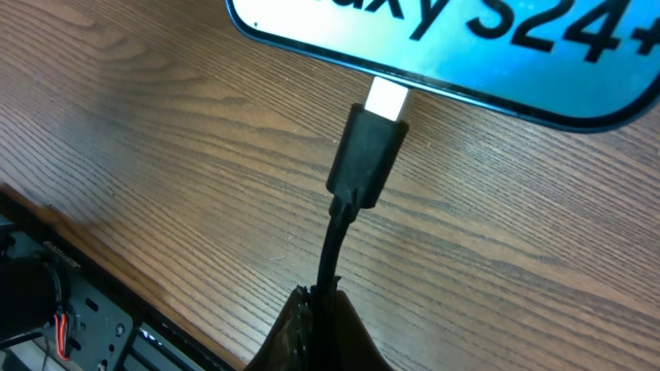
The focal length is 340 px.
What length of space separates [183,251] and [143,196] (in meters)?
0.065

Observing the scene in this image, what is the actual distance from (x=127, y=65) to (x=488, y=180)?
12.85 inches

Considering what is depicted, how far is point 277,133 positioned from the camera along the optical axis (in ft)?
0.880

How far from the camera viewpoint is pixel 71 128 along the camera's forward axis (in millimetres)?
329

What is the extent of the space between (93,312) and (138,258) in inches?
2.16

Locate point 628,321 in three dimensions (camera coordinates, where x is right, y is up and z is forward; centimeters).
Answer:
(18.7, -8.5, 20.6)

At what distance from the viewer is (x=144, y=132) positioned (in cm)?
30.4

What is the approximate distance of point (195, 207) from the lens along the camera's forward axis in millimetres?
290

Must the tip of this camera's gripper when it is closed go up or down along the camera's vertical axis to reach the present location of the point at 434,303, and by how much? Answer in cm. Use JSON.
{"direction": "down", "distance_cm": 5.0}

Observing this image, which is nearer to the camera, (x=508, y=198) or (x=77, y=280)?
(x=508, y=198)

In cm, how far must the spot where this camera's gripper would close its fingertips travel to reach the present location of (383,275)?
16.0

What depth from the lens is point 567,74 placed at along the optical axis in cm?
4.7

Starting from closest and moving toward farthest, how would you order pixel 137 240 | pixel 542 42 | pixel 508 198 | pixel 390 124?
pixel 542 42 → pixel 390 124 → pixel 508 198 → pixel 137 240

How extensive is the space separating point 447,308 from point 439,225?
0.059 meters

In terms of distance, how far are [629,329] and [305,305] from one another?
237 millimetres

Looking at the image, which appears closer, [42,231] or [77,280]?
[77,280]

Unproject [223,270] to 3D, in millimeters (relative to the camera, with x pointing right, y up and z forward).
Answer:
(-87, -73, 282)

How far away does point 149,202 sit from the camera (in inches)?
11.94

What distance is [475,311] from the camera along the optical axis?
0.229m

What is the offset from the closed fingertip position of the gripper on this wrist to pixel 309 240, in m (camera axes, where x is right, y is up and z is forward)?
(-0.013, -0.009, 0.166)

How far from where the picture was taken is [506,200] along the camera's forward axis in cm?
22.4

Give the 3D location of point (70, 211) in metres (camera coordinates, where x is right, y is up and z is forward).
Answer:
(-0.255, -0.028, 0.330)

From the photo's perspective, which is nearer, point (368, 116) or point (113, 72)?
point (368, 116)

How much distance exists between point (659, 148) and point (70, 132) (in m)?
0.475

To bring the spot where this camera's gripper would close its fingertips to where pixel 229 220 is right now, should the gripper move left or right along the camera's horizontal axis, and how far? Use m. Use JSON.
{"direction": "left", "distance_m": 0.082}

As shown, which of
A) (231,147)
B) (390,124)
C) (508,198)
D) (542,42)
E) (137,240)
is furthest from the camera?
(137,240)

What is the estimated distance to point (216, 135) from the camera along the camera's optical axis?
28.4 cm
